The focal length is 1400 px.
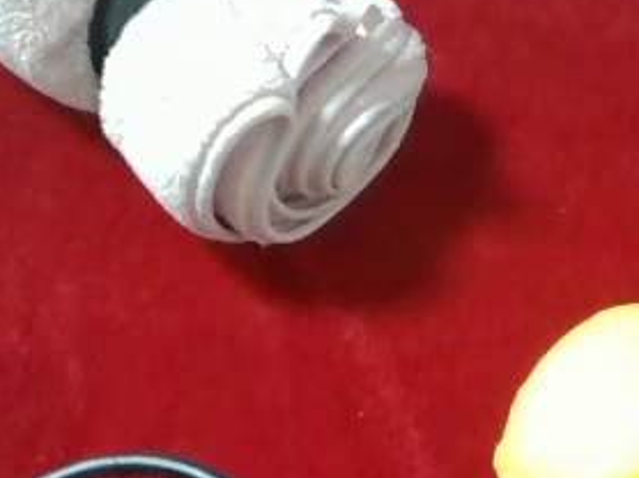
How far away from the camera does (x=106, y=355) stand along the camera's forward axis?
477mm

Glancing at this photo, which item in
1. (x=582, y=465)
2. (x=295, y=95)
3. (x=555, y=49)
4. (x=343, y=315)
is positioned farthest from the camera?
(x=555, y=49)

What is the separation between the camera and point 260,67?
0.423 meters

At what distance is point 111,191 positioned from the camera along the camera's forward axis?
20.19 inches

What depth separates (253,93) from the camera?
418mm

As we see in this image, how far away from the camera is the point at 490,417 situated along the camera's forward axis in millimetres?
444

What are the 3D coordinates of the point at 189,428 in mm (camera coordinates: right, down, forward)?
(-42, 61, 458)

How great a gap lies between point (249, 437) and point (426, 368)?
6.1 centimetres

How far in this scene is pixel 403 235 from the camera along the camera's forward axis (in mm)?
485

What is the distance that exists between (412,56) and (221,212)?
0.081 m

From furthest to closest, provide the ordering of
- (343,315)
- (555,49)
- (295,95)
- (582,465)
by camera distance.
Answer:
(555,49) → (343,315) → (295,95) → (582,465)

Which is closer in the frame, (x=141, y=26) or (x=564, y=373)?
(x=564, y=373)

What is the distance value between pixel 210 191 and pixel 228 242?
0.040 metres

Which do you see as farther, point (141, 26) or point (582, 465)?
point (141, 26)

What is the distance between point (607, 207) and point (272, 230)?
4.59 inches

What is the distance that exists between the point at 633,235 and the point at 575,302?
0.033m

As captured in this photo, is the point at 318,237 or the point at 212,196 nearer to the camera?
the point at 212,196

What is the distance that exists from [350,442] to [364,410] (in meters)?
0.012

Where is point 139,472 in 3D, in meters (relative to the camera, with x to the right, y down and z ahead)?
(-0.044, 0.058, 0.351)

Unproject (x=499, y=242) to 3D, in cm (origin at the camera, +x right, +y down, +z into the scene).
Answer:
(6.2, 0.1, 47.8)

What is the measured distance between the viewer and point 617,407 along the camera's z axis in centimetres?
37.9

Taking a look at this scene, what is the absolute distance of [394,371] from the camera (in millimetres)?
457

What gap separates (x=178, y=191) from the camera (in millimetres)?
444
